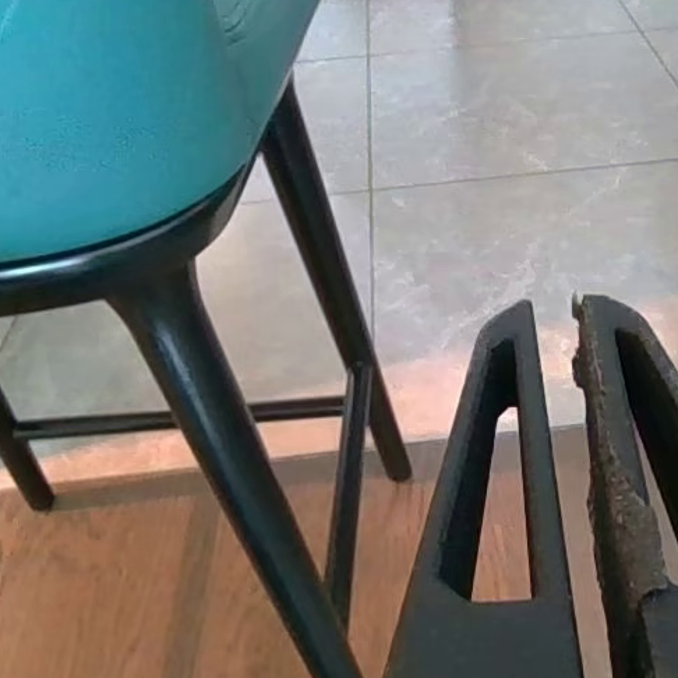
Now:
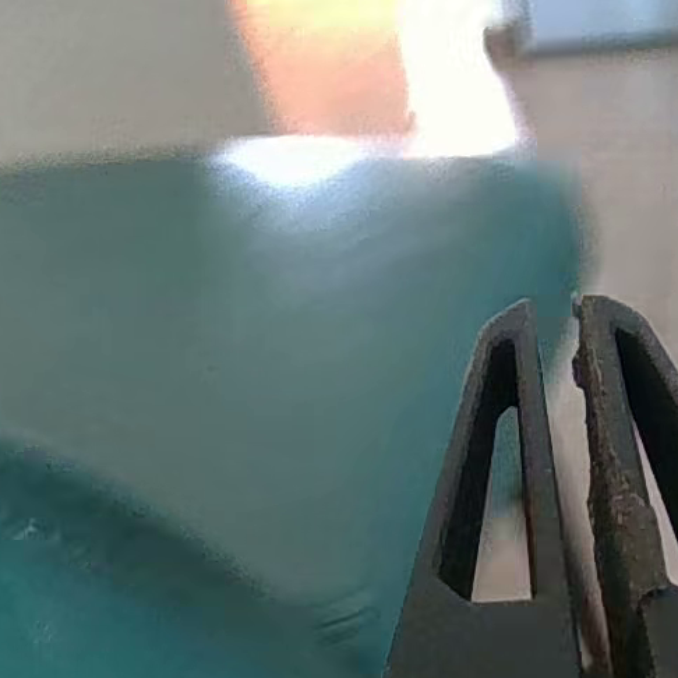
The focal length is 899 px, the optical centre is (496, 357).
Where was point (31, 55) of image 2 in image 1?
out of view
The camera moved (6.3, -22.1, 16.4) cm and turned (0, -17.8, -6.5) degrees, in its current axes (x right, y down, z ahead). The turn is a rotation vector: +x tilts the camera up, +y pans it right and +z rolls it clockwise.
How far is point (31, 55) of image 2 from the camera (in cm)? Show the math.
In image 1: out of view, so can't triangulate
Depth ≈ 79.2 cm
